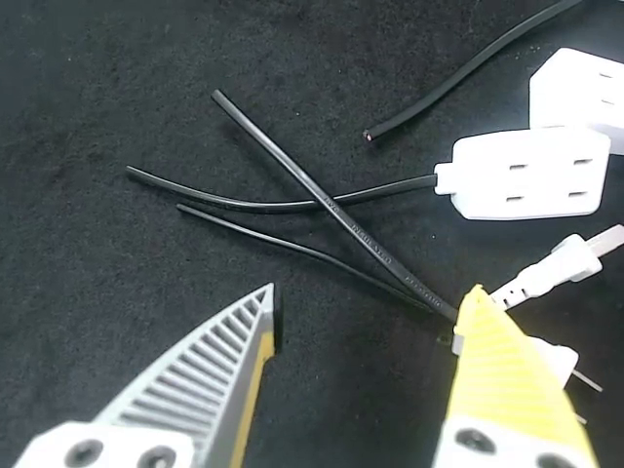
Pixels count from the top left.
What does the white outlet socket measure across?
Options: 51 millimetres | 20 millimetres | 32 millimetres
32 millimetres
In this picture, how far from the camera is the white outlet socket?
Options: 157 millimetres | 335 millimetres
157 millimetres
